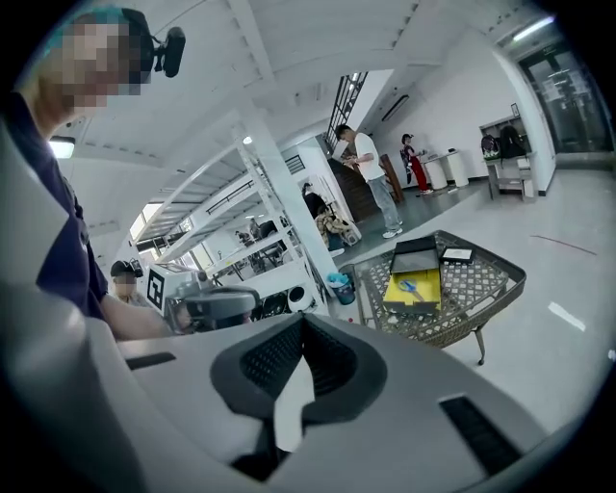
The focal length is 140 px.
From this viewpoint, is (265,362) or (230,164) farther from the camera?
(230,164)

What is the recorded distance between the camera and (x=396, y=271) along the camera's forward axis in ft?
1.81

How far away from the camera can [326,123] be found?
5.84m

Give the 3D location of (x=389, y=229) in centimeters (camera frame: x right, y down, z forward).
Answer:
(113.7, -18.8, 184.8)

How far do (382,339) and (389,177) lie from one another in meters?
4.06

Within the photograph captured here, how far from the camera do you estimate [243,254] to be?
1.20 meters

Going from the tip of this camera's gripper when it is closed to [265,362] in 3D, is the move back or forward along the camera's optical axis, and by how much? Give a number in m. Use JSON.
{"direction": "back", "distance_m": 0.042}

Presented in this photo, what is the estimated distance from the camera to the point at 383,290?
593 mm

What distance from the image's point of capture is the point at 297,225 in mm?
1590

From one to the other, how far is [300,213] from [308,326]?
5.043ft

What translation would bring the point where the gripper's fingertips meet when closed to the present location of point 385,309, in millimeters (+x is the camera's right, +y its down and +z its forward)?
(294, 189, 360)

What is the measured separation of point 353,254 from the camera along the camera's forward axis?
1967 millimetres

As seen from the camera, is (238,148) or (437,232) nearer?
(437,232)

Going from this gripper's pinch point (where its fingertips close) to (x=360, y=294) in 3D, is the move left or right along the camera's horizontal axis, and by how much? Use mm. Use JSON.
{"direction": "right", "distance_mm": 257}

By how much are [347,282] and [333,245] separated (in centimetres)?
81.2

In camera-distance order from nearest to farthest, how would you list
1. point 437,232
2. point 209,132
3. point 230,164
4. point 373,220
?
1. point 437,232
2. point 230,164
3. point 209,132
4. point 373,220

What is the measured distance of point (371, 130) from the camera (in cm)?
392.3

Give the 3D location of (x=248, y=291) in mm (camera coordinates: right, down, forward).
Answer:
(-82, 68, 191)

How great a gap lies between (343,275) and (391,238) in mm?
897

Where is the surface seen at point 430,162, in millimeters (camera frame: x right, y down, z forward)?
(2832, -1856, 2469)

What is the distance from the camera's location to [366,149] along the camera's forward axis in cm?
156.3

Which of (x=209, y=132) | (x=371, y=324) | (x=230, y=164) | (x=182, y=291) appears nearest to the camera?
(x=182, y=291)

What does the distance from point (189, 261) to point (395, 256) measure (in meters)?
7.86

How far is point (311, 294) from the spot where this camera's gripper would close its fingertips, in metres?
1.38

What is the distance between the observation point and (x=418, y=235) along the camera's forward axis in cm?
170.7

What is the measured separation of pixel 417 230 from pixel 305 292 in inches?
66.00

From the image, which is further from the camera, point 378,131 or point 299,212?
point 378,131
